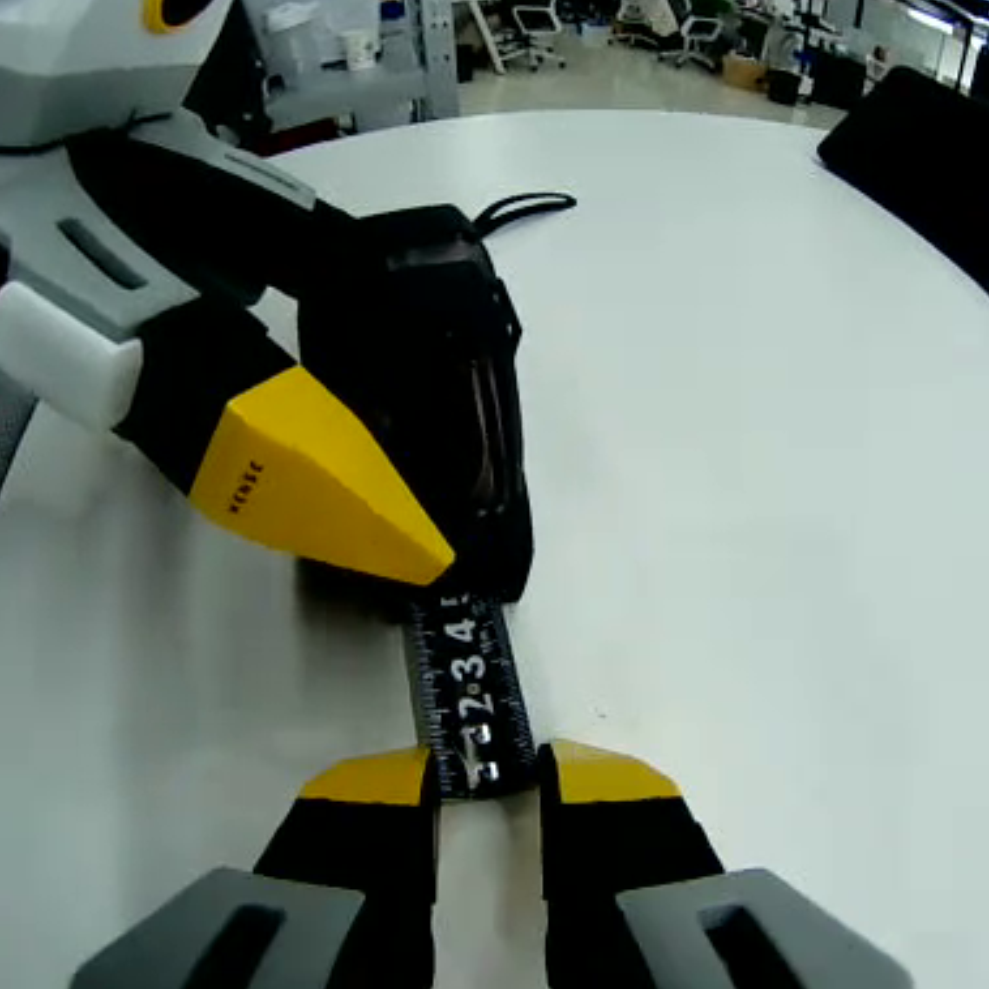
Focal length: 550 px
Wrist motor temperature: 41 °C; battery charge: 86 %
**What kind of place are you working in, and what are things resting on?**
I'm in an office or lab-like room, and things are resting on a smooth white table with a rounded edge.

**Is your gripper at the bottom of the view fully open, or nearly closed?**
Nearly closed, with a narrow gap

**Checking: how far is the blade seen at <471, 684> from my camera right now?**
119 mm

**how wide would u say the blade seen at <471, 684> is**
24 mm

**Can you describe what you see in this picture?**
A second gripper with a yellow tip is at a black tape measure whose numbered strip is pulled out toward my own yellow-tipped fingers.

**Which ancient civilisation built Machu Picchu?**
The Inca

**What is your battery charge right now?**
86 %

